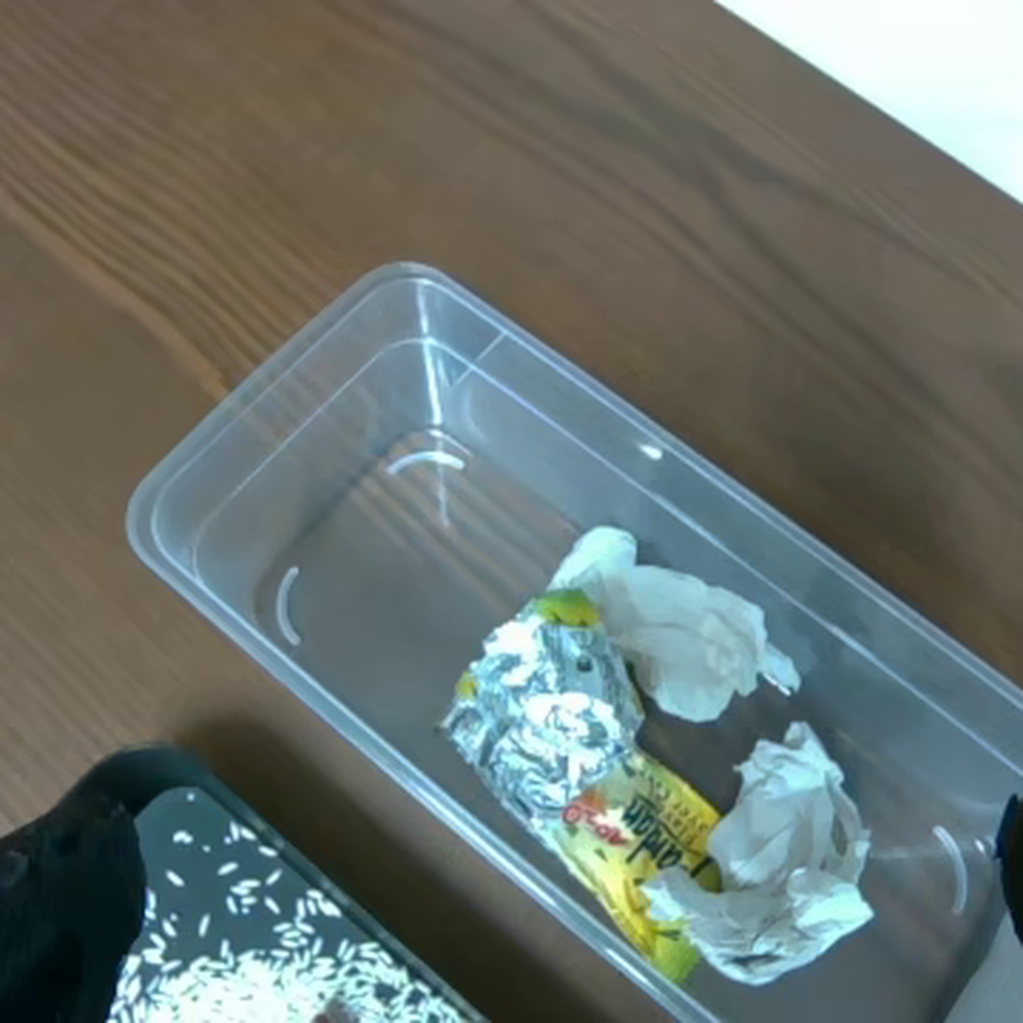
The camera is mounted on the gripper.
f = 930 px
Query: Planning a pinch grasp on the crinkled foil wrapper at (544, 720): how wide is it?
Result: 0.066 meters
